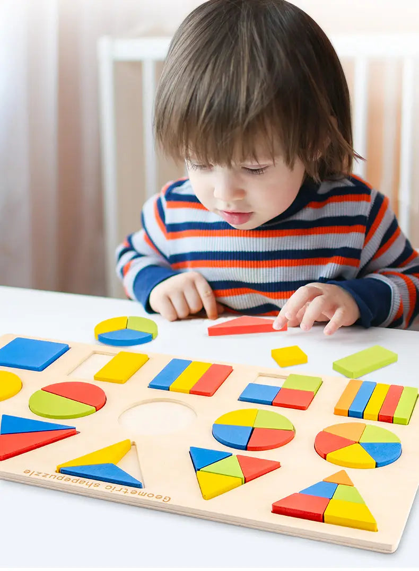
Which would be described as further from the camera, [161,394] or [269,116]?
[269,116]

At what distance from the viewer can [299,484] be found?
1.39 ft

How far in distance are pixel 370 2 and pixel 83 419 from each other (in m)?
1.30

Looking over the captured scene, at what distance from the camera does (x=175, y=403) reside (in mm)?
541

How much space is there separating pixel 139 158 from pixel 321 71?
988 mm

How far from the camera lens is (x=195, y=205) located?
35.7 inches

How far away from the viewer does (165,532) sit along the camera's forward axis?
39 centimetres

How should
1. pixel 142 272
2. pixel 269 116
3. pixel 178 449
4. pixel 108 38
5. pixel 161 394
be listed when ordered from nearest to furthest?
pixel 178 449
pixel 161 394
pixel 269 116
pixel 142 272
pixel 108 38

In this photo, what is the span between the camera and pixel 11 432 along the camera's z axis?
484 millimetres

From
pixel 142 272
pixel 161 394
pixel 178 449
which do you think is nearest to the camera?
pixel 178 449

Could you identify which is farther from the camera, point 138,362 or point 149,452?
point 138,362

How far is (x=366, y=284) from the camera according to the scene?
2.64ft

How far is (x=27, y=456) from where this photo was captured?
1.51 feet

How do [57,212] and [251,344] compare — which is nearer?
[251,344]

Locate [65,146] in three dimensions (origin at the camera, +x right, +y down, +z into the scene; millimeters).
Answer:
(-349, -337, 1632)

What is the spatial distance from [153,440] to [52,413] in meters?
0.09

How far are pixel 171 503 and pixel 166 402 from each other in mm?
141

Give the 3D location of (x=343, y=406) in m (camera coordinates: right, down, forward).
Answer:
(0.10, 0.09, 0.52)

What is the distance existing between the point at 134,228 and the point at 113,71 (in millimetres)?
382

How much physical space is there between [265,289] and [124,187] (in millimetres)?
792

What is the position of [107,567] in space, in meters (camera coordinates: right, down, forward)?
(-0.06, 0.15, 0.36)

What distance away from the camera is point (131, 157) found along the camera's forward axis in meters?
1.61

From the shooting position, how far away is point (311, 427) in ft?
1.62
